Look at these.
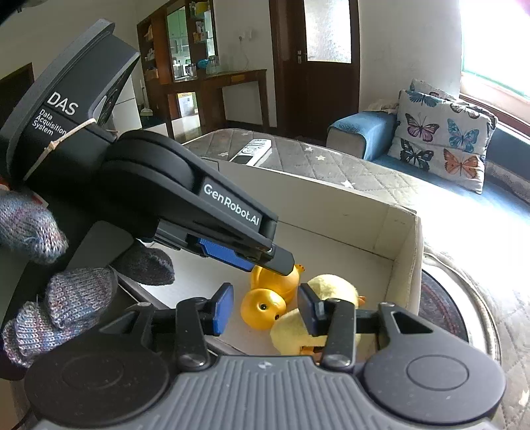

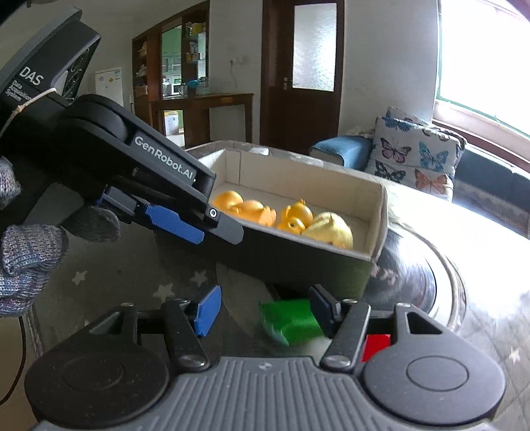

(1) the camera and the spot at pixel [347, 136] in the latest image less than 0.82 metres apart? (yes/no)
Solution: no
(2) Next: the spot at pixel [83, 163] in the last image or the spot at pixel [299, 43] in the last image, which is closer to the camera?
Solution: That's the spot at pixel [83, 163] in the last image.
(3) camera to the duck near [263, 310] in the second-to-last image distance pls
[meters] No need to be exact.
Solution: I'd say 0.2 metres.
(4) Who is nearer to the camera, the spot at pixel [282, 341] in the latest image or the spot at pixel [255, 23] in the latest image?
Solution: The spot at pixel [282, 341] in the latest image is the nearer one.
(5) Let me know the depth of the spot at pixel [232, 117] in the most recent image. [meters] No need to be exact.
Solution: The depth is 2.5 metres.
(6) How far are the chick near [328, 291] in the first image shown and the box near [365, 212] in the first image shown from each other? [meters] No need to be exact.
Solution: approx 0.1 metres
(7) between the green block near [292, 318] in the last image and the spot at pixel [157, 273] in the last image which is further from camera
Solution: The spot at pixel [157, 273] in the last image.
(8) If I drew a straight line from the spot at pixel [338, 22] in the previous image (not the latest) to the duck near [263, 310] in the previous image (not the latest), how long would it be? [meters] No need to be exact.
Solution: Just about 2.5 metres.
